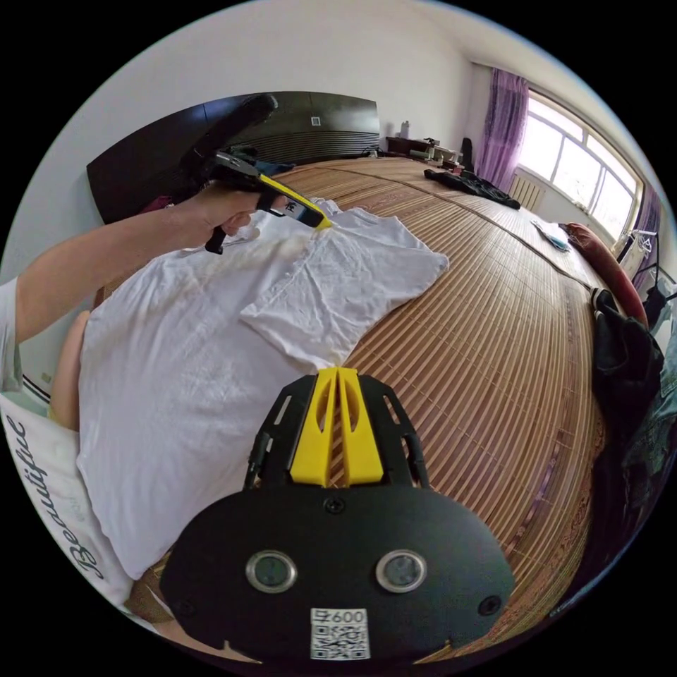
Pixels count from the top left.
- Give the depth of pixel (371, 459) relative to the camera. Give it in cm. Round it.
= 6
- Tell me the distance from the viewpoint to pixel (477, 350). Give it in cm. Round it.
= 25
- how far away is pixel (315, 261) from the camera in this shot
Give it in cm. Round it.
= 36
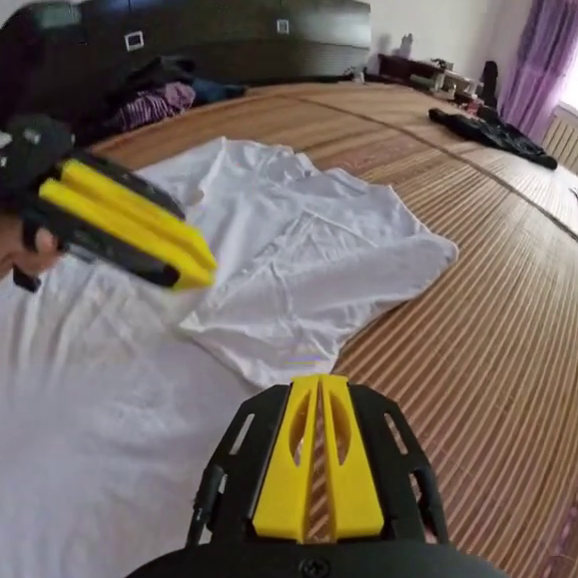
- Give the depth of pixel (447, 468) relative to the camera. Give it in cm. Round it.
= 21
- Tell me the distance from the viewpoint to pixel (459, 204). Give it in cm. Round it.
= 52
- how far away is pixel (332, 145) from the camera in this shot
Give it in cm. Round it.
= 68
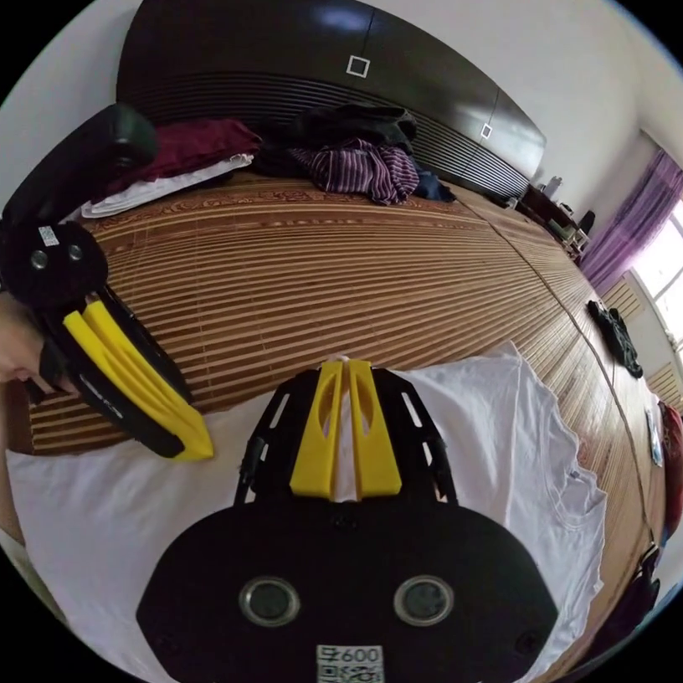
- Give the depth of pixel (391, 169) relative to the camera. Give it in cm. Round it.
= 53
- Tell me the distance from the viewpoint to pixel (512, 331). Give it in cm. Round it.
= 41
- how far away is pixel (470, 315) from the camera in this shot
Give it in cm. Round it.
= 39
